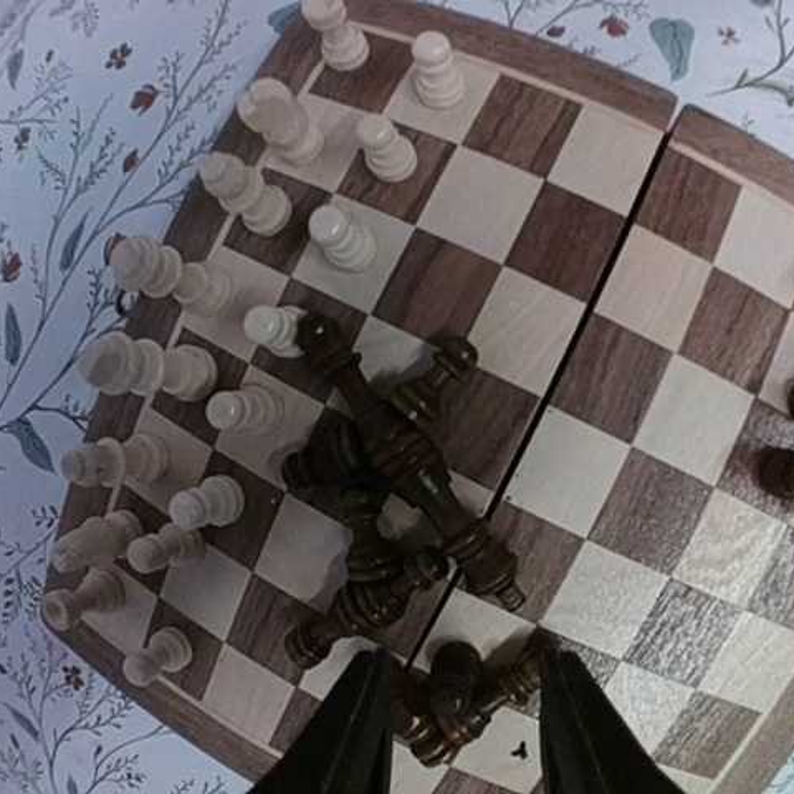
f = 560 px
For the fingers to point straight at the board at (x=640, y=318), how much horizontal and vertical travel is needed? Report lengths in mm.

51 millimetres to the right, then 37 millimetres up

is the dark pawn at (x=788, y=475) on the gripper's right side
(yes/no)

yes

by how far is the dark pawn at (x=788, y=475) above or below the gripper axis in the wrist cam image
Report lengths in mm.

4 millimetres up

Advance the TCP 200 millimetres along its approach direction: would it remain short of the board at (x=640, y=318)? (yes/no)

no

